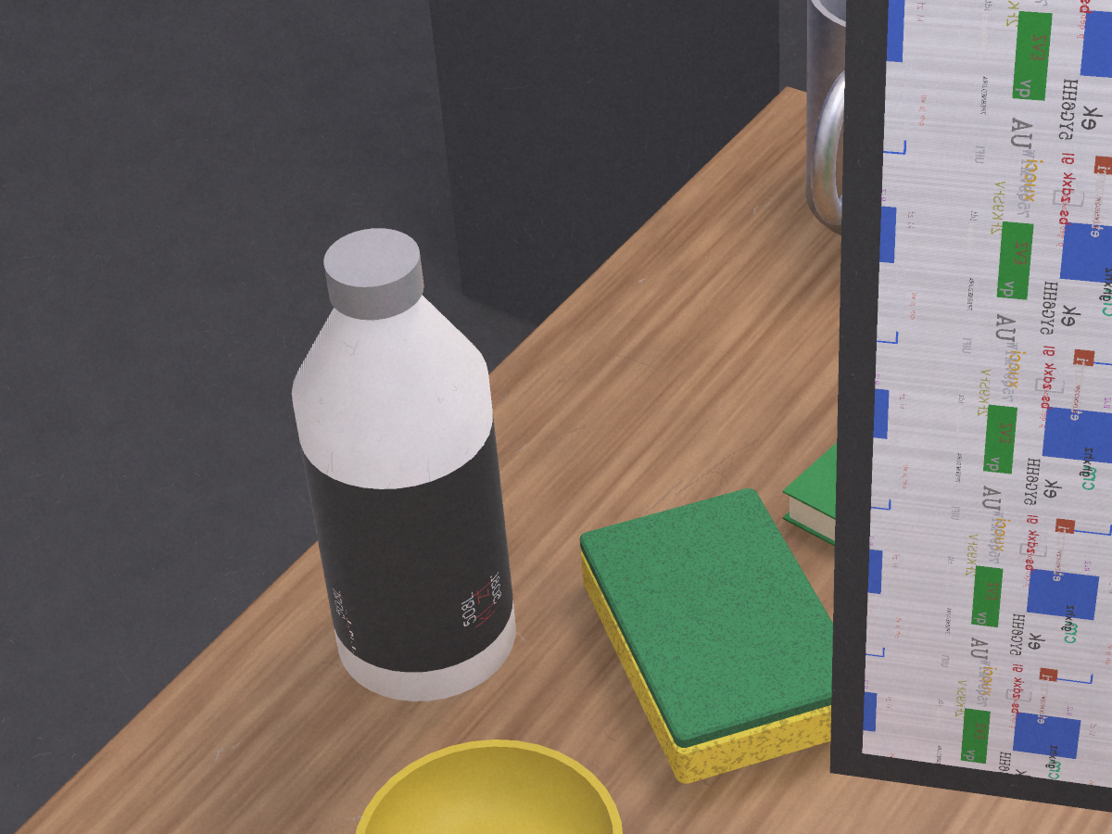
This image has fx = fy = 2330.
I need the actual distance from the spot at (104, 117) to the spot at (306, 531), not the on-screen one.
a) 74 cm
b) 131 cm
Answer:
a
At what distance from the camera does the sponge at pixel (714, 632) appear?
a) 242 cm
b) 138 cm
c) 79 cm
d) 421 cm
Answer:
c
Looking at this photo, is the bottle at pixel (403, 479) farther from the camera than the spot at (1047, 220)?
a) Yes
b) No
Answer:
a
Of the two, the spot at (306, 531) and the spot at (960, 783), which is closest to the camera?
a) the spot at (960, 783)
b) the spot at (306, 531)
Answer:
a
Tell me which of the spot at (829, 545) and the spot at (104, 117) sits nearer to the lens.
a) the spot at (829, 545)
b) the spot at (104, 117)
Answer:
a
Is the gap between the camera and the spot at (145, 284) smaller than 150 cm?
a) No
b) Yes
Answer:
a
